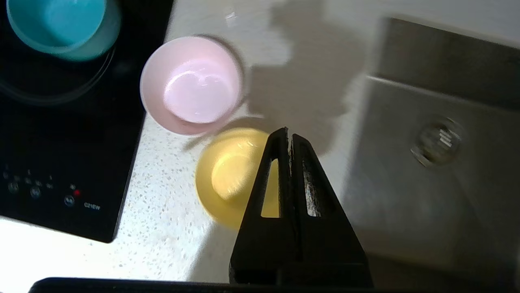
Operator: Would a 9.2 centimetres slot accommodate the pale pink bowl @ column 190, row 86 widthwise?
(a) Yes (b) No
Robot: b
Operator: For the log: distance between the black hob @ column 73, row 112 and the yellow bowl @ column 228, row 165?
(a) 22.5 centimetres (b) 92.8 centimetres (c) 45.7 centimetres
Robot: a
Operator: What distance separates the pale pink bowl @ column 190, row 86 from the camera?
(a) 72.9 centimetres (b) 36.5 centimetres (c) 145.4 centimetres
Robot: b
